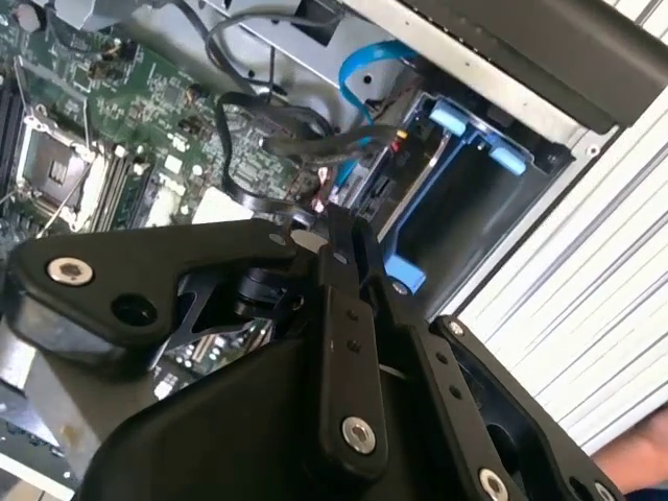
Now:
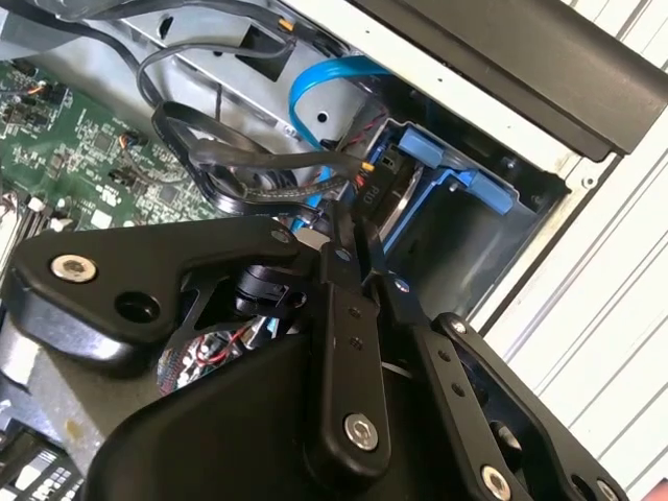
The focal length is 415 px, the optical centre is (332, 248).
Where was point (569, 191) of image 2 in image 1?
[574, 159]
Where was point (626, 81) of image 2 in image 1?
[634, 62]
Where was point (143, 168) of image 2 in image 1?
[207, 118]
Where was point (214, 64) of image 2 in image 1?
[271, 31]
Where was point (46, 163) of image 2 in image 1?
[125, 114]
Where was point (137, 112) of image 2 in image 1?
[200, 66]
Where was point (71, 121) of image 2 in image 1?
[143, 75]
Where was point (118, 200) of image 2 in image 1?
[187, 147]
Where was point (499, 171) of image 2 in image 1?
[517, 138]
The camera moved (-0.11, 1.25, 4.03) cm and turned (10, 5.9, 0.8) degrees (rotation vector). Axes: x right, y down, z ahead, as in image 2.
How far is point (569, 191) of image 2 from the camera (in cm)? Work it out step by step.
In image 1: (574, 159)
Lens distortion: small
Without the rotation = (574, 159) rotated by (-10, -5.9, -0.8) degrees = (515, 233)
Shift in x = 515 - 569 = -54 px
Pixels from centre = 515 - 332 = 183 px
Depth = (focal length × move right - pixels from centre × move ahead) / shift = (415 × (-0.11) - 183 × 4.03) / (-54) = (-45.65 - 737.49) / (-54) = -783.14 / (-54) = 14.5 cm
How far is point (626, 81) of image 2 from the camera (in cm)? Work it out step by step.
In image 1: (634, 62)
Lens distortion: small
Without the rotation = (634, 62) rotated by (-10, -5.9, -0.8) degrees = (557, 149)
Shift in x = 557 - 626 = -69 px
Pixels from centre = 557 - 332 = 225 px
Depth = (focal length × move right - pixels from centre × move ahead) / shift = (415 × (-0.11) - 225 × 4.03) / (-69) = (-45.65 - 906.75) / (-69) = -952.4 / (-69) = 13.8 cm
